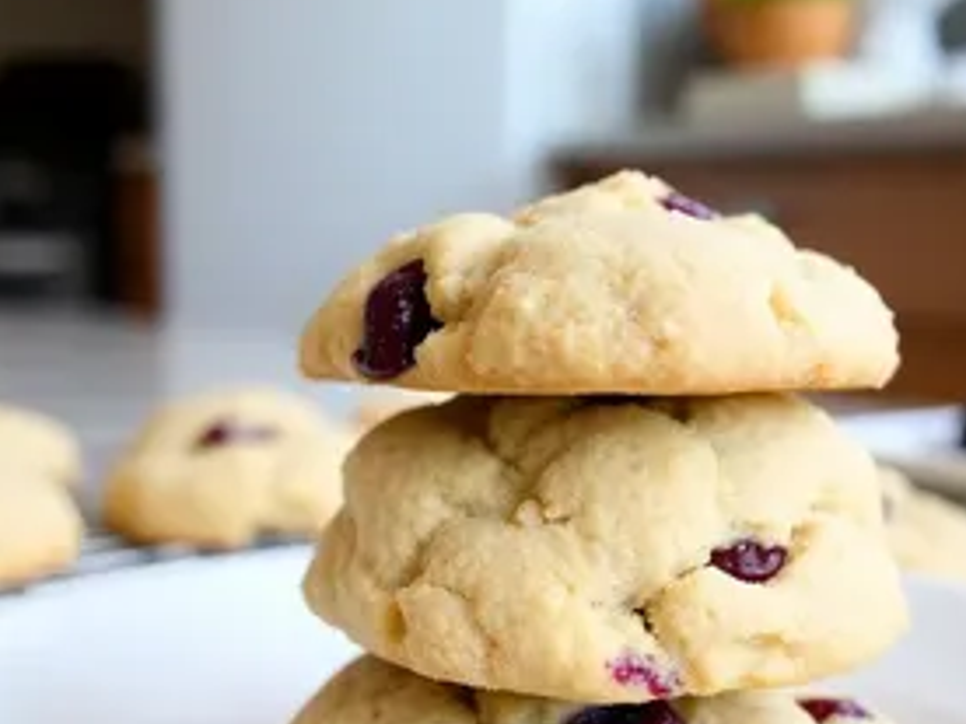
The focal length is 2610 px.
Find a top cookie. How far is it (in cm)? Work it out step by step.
Position in the image: (603, 306)
Endpoints: (323, 306), (883, 306)
Size in pixels = 883 - 323 = 560 px
Actual size ≈ 5.6 cm
Depth = focal length · actual size / size in pixels = 2610 · 5.6 / 560 = 26.1 cm
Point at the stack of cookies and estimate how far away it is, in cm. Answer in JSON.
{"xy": [603, 638], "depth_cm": 25.9}
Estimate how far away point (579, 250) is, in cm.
26.1
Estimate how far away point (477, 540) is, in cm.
26.9
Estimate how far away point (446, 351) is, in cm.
26.2
